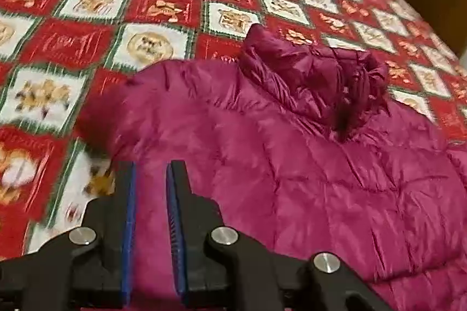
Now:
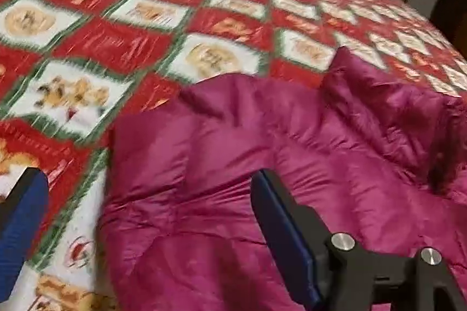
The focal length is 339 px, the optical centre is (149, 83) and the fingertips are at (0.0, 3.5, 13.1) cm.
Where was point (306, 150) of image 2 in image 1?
[227, 113]
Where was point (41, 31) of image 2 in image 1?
[5, 40]
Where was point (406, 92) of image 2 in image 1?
[310, 59]
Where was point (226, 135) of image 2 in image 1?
[164, 110]
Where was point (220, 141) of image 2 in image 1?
[160, 115]
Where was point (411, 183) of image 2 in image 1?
[319, 132]
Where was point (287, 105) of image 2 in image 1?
[207, 80]
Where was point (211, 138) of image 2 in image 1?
[153, 115]
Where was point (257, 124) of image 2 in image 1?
[186, 97]
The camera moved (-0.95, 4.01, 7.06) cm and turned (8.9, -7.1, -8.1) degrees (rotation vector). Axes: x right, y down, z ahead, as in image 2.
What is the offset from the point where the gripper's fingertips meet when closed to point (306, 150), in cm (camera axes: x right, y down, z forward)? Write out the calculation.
Match in image 1: (227, 113)
Lens distortion: too large to triangulate
Depth by eye: about 19.1 cm
Right of the camera: about 9.8 cm
Down from the camera: about 4.2 cm
Offset = (right, down, depth) - fingertips = (9.8, 4.2, 19.1) - (0.0, 3.5, 13.1) = (9.8, 0.7, 6.0) cm
Between the fingers? no
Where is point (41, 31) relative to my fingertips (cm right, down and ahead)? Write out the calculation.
Match in image 1: (5, 40)
Lens distortion: large, but it has little effect on this depth
With the camera's turn undone = (5, 40) rotated by (-8.9, 7.1, 8.1) degrees = (57, 78)
Shift in y = 78 - 31 = 47 px
Pixels from centre = 78 - 83 = -5 px
Depth = (focal length * move down - pixels from centre * move ahead) / shift = (339 * 4.01 - (-5) * 7.06) / 47 = (1359.39 - (-35.3)) / 47 = 1394.69 / 47 = 29.7 cm
Right of the camera: about -9.8 cm
Down from the camera: about -4.8 cm
Offset = (right, down, depth) - fingertips = (-9.8, -4.8, 29.7) - (0.0, 3.5, 13.1) = (-9.8, -8.3, 16.6) cm
Between the fingers? no
